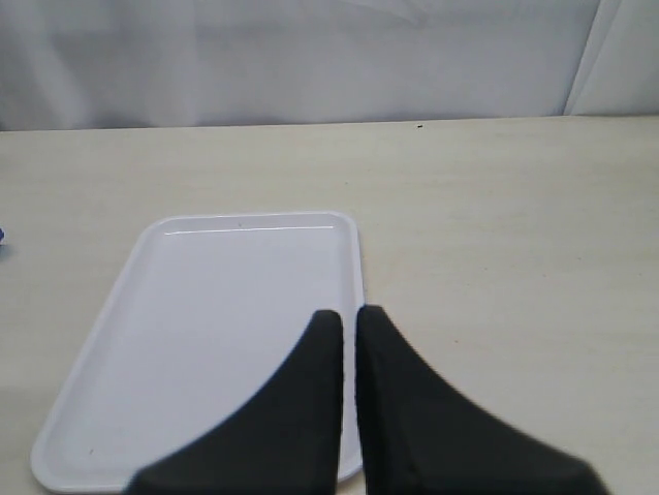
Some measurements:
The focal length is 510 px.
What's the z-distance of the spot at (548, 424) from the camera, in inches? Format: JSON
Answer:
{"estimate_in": 11.5}
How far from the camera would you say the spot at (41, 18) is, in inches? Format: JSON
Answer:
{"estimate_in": 23.2}
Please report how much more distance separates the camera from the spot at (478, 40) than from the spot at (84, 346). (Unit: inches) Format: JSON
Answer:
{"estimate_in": 9.1}
